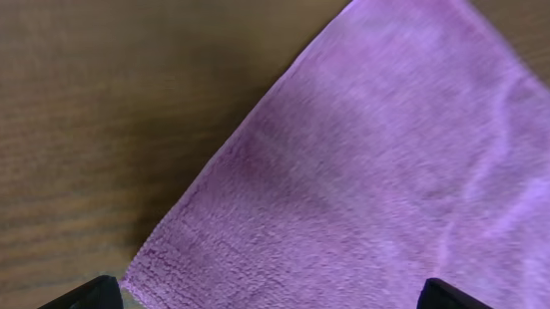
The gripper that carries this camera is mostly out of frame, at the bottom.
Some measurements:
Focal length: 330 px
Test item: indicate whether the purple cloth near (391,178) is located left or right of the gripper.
right
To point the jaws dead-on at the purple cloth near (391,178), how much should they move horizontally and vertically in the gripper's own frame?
8.7 cm right and 2.5 cm down
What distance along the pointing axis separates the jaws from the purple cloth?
about 13.0 cm
